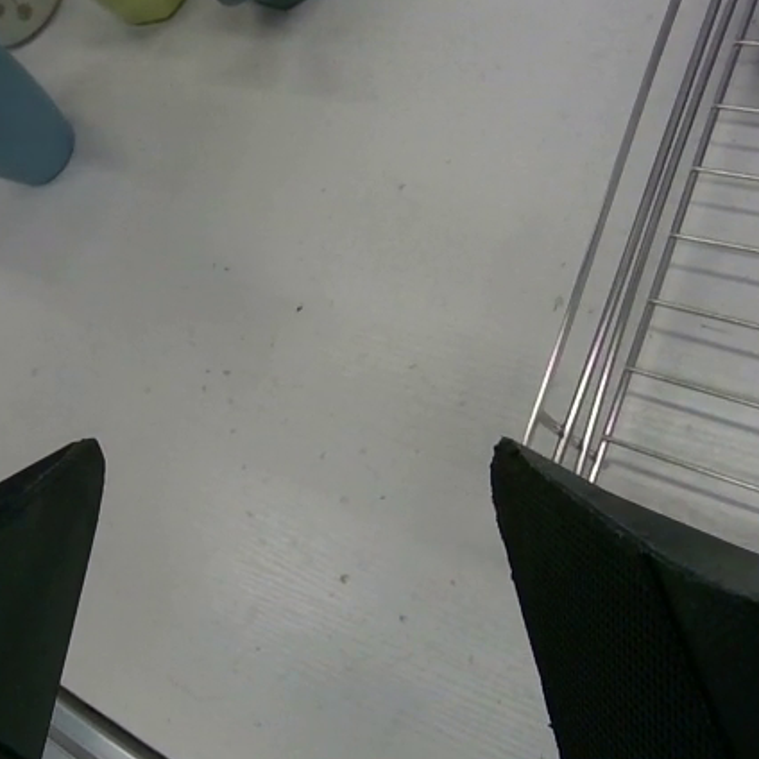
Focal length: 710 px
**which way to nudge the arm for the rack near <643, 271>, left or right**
right

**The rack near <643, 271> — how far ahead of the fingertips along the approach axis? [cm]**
14.4 cm

